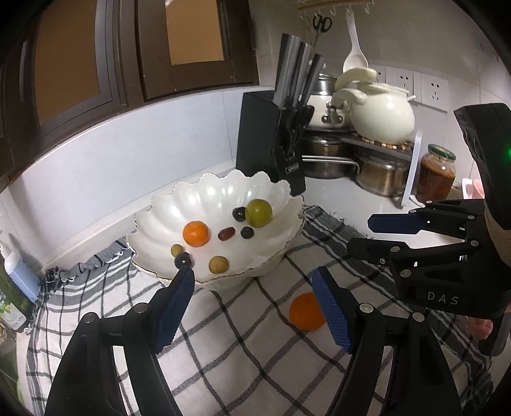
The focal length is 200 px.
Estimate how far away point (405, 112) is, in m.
0.261
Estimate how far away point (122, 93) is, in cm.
33.6
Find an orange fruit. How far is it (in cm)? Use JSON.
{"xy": [306, 315], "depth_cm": 18.3}
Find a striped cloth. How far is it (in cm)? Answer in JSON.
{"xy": [236, 356], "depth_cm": 17.7}
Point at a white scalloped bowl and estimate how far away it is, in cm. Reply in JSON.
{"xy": [210, 201], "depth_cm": 40.6}
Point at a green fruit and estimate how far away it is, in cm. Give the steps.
Pixel: (258, 212)
Endpoints: (258, 199), (258, 227)
Size in pixels = 227 - 199 = 28 px
True size: about 4.7 cm
Depth = focal length * true size / size in pixels = 200 * 4.7 / 28 = 33.6 cm
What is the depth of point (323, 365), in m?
0.155
